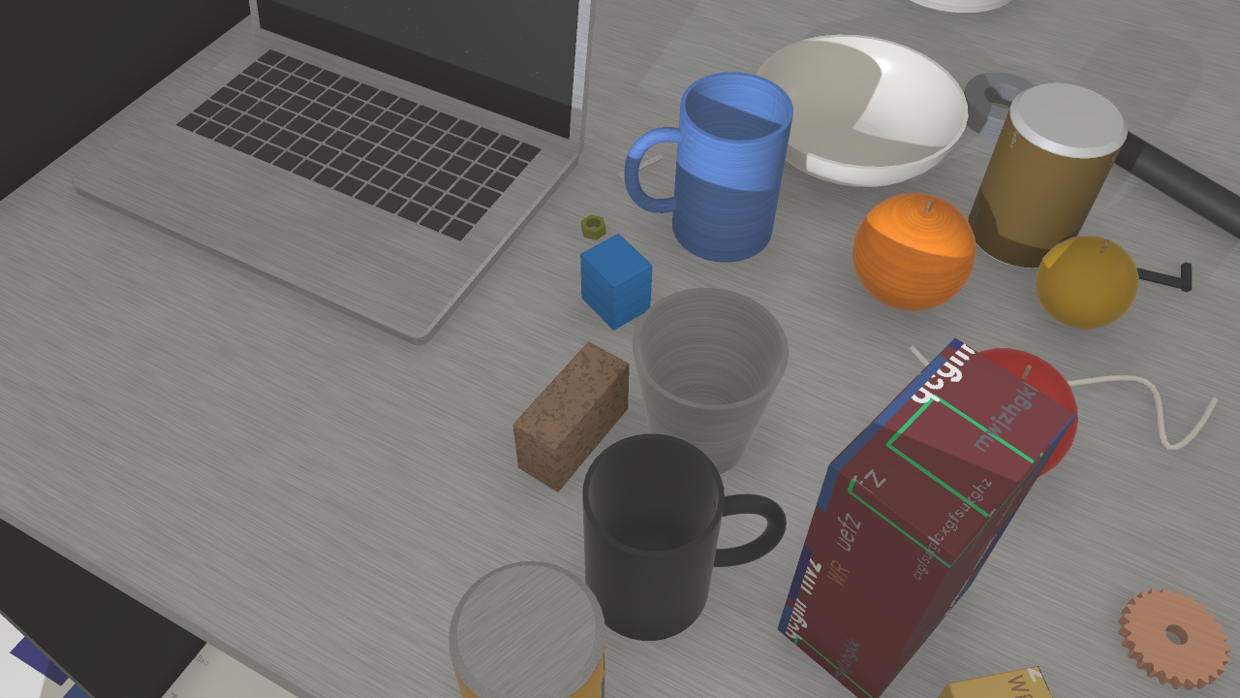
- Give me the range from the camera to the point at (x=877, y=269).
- approx. 66.9 centimetres
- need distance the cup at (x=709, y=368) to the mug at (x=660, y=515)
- approx. 10.4 centimetres
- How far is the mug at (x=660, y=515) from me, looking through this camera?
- approx. 58.2 centimetres
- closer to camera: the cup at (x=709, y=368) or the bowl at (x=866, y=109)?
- the cup
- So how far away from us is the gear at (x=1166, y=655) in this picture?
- approx. 54.6 centimetres
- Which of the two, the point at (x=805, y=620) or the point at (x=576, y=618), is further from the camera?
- the point at (x=805, y=620)
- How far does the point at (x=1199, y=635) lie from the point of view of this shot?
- approx. 55.3 centimetres
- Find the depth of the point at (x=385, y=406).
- approx. 65.2 centimetres
